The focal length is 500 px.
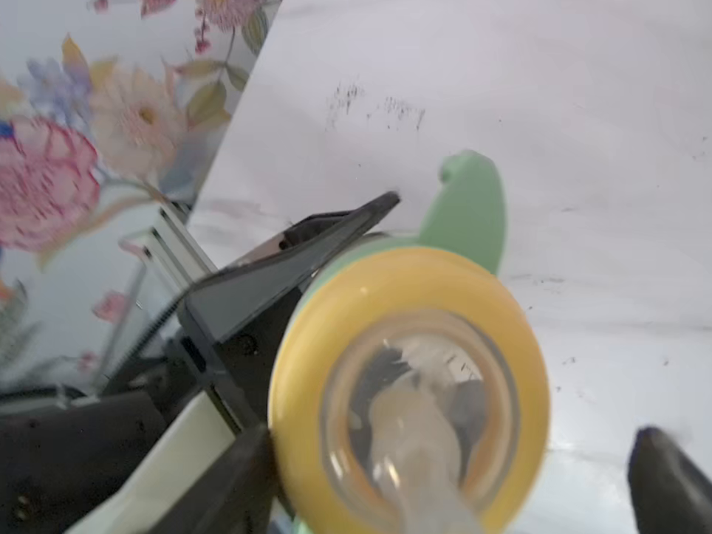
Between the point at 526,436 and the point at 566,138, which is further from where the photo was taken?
the point at 566,138

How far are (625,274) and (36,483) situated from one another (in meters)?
0.335

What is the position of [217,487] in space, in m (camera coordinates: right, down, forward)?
(-0.020, 0.031, 0.089)

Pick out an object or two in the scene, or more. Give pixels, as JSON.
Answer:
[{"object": "yellow nipple ring", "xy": [411, 408]}]

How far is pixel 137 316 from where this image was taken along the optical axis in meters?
0.801

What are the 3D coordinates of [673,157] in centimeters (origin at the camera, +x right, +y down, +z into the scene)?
(22.4, -7.1, 31.1)

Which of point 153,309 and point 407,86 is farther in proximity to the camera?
point 153,309

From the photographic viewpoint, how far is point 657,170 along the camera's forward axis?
0.318 meters

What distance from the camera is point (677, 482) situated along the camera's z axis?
7.7 cm

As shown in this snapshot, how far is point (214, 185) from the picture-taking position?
68.2cm

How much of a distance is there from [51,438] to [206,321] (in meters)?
0.090

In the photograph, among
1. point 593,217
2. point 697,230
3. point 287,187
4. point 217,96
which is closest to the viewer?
point 697,230

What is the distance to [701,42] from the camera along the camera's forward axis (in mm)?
294

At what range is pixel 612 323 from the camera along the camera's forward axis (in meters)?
0.345

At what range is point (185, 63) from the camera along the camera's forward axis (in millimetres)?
656

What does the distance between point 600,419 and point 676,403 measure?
0.054 metres

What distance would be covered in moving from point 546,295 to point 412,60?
24.9cm

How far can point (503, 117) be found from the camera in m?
0.402
